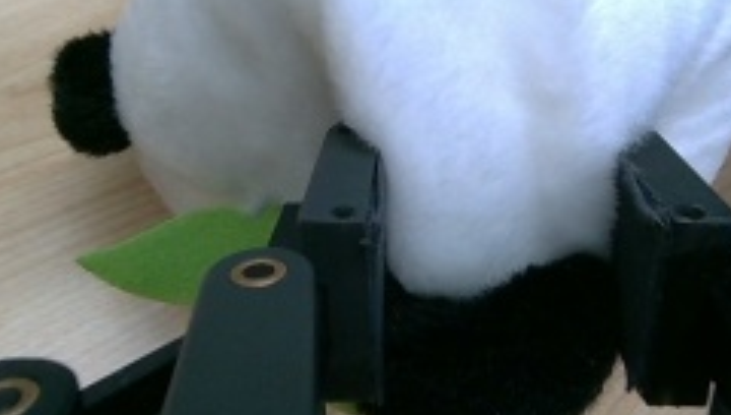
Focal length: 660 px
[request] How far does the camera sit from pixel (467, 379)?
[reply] Its depth is about 9.5 centimeters.
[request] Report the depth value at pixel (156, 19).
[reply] I'd say 11.7 centimeters.
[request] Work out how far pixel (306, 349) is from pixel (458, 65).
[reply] About 5.8 centimeters.
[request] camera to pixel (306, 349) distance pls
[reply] Roughly 6.3 centimeters.
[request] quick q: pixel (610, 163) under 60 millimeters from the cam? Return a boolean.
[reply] False
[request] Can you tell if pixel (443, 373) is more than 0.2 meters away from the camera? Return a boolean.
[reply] False
